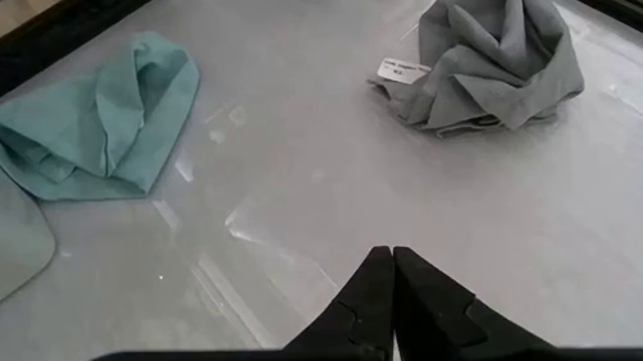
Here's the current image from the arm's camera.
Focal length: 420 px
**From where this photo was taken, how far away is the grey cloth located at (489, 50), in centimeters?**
Around 34 centimeters.

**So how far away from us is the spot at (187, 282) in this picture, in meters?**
The depth is 0.37 meters.

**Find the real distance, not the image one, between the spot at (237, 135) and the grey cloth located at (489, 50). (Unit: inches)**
Close to 10 inches.

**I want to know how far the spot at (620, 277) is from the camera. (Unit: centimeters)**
30 centimeters, roughly.

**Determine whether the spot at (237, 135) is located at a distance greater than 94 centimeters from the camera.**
no

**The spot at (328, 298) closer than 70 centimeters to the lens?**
yes

